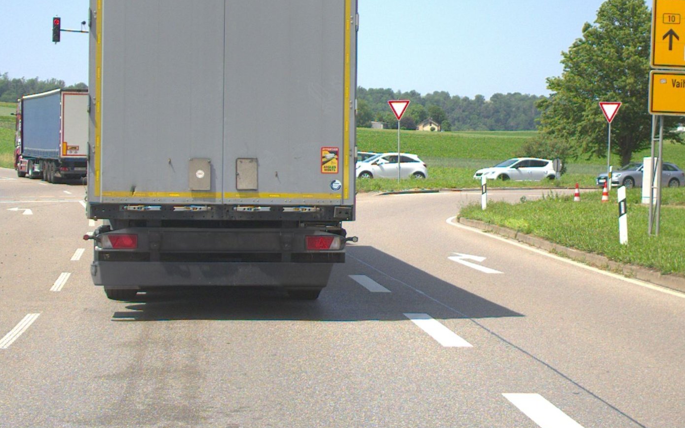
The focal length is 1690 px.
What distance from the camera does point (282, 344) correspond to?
47.8ft

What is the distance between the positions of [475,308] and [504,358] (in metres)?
4.74

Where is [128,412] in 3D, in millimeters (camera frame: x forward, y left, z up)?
(10500, 1328, -1223)

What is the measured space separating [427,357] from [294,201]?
9.09ft

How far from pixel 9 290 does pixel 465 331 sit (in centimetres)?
628

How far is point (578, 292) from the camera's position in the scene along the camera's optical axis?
20383mm

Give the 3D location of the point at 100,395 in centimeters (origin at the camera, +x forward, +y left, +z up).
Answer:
(1126, 161, -120)

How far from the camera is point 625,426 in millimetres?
10164

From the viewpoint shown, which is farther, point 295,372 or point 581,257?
point 581,257

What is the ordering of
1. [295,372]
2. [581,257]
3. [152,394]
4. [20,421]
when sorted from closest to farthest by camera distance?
[20,421]
[152,394]
[295,372]
[581,257]

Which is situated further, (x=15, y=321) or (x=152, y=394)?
(x=15, y=321)

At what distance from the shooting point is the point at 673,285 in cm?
2196

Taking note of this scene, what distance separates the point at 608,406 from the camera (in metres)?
11.0

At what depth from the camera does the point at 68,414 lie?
33.8ft

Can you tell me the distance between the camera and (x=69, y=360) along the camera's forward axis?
1290 centimetres

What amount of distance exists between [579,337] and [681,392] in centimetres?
361

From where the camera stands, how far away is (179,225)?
1843cm

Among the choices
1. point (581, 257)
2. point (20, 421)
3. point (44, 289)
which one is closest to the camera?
point (20, 421)

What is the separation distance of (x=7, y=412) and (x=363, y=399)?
2316 millimetres

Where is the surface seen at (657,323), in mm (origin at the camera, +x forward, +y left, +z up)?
(16741, -3106, -1069)

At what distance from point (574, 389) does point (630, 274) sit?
1269cm

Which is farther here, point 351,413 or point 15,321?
point 15,321

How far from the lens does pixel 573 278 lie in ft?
76.6
